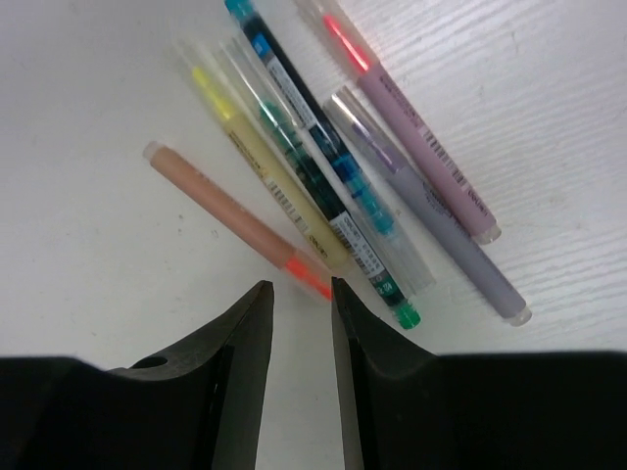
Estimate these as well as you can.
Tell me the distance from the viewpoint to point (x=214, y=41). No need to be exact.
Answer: That's 16 centimetres.
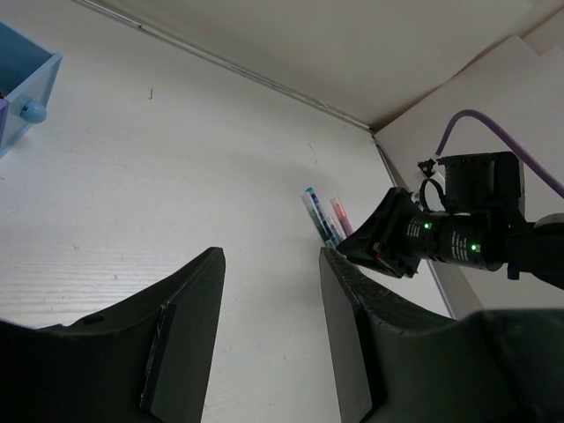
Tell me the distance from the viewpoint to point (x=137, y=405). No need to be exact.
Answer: That's 7 centimetres.
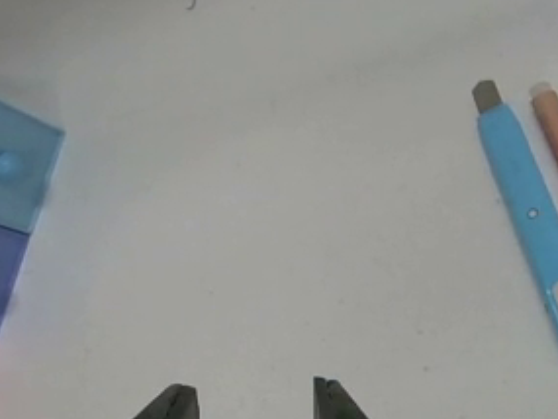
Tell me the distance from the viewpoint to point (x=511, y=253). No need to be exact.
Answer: That's 34 centimetres.
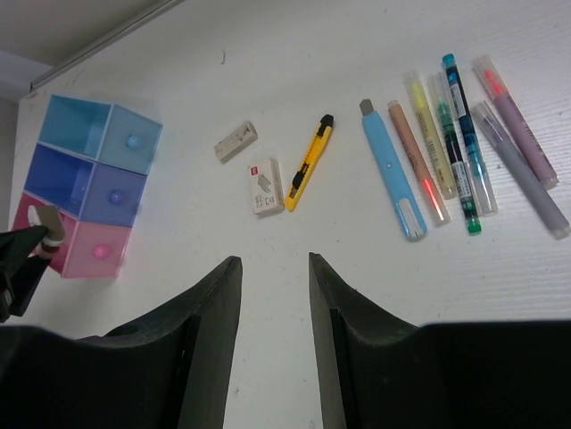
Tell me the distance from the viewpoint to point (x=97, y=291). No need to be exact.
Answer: That's 51 centimetres.
